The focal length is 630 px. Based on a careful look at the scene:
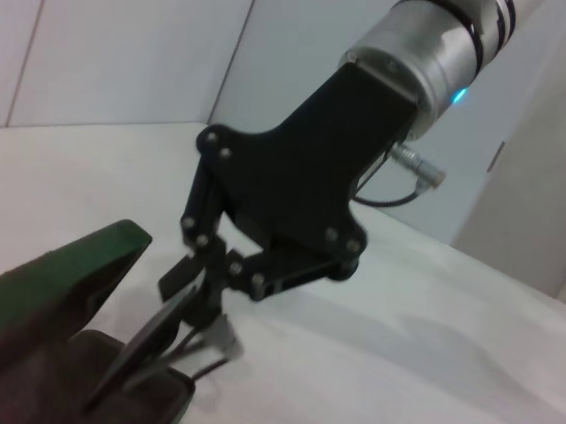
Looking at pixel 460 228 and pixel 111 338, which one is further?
pixel 460 228

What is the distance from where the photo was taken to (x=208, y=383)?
0.349m

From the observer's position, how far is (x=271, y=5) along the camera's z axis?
0.885 meters

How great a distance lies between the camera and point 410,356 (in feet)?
1.584

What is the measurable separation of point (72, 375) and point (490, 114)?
65.9 cm

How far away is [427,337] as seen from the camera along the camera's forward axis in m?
0.531

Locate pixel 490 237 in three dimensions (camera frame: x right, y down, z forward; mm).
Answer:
(586, 71, 1777)

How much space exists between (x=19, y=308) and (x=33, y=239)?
22.8 centimetres

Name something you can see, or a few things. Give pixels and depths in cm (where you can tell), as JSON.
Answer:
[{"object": "raised lid", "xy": [50, 279], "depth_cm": 22.7}, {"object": "black glasses", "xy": [148, 349]}]

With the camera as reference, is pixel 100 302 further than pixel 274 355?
No

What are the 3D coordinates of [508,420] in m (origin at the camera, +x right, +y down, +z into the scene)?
(0.159, 0.147, 0.450)

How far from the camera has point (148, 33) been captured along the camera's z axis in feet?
2.306

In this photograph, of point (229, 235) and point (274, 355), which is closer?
point (274, 355)

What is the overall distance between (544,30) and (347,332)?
1.665 feet

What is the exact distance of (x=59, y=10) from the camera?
0.565 metres

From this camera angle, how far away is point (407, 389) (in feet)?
1.418

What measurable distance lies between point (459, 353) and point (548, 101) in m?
1.318

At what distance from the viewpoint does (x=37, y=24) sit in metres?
0.551
